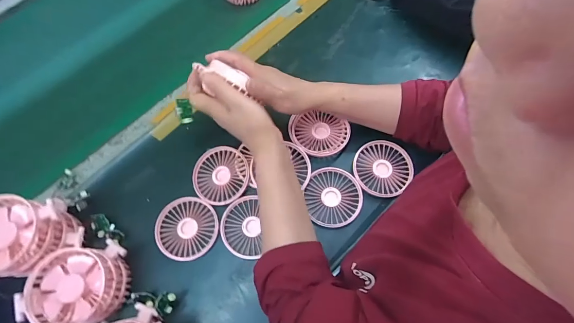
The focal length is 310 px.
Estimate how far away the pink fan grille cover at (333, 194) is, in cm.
46.8
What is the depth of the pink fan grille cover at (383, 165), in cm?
48.3
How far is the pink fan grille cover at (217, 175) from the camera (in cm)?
47.8
